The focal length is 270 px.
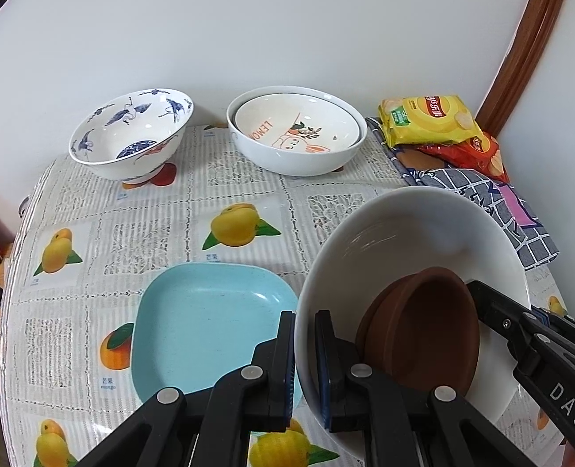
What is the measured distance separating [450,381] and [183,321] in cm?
21.3

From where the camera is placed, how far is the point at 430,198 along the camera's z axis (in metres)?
0.110

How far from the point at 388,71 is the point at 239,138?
33.2 centimetres

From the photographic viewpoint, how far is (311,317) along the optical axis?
0.097 meters

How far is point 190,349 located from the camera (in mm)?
213

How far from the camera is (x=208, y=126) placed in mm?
423

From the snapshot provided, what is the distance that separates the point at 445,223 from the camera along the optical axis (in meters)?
0.120

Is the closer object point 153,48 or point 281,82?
point 153,48

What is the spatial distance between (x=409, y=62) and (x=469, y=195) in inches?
11.18

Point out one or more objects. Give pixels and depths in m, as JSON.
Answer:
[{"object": "light blue square plate", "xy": [206, 327], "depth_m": 0.225}, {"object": "large white bowl", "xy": [419, 230], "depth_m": 0.125}, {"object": "blue-and-white bowl", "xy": [131, 136], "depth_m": 0.355}]

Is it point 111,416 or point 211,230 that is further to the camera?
point 211,230

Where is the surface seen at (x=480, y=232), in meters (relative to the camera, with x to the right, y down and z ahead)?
(0.097, -0.002, 0.113)

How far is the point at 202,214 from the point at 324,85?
0.317 metres

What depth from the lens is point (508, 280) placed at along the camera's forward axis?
107mm

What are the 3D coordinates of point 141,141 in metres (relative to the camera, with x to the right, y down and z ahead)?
(-0.225, -0.143, 0.359)

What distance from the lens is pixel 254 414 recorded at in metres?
0.062

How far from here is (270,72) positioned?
0.393 meters

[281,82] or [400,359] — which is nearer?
[400,359]
